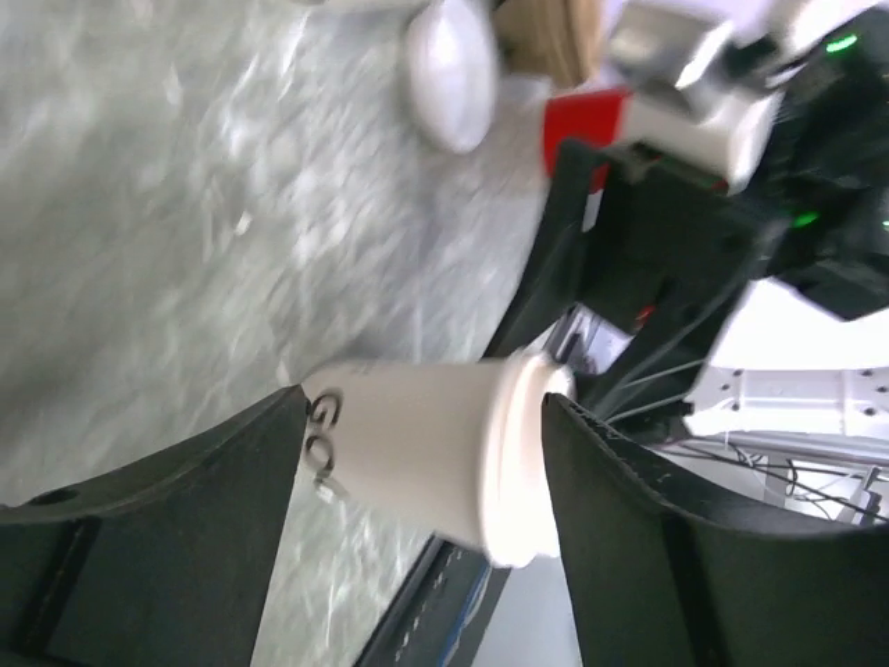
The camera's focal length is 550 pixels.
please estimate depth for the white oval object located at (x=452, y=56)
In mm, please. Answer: 361
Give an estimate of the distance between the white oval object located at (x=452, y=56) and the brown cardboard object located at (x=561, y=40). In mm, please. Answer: 111
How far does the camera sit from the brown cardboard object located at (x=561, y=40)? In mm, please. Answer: 417
